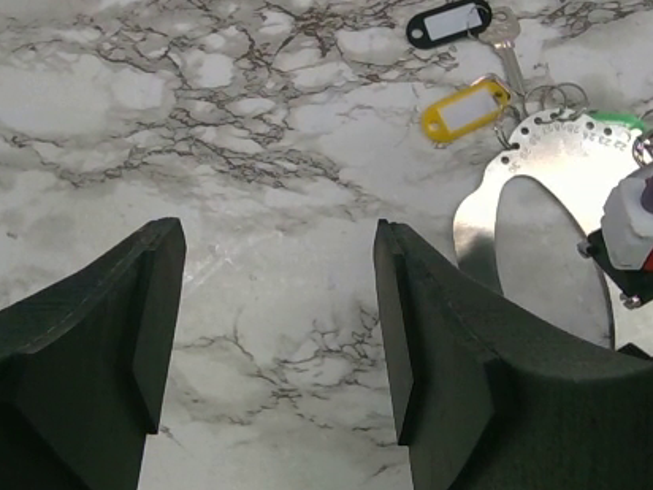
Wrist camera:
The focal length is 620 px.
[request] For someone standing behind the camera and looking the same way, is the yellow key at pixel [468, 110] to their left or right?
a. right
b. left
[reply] a. right
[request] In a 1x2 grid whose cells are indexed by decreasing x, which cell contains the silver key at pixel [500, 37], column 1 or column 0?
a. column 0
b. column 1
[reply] a. column 0
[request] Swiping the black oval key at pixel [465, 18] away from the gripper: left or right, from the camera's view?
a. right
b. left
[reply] a. right
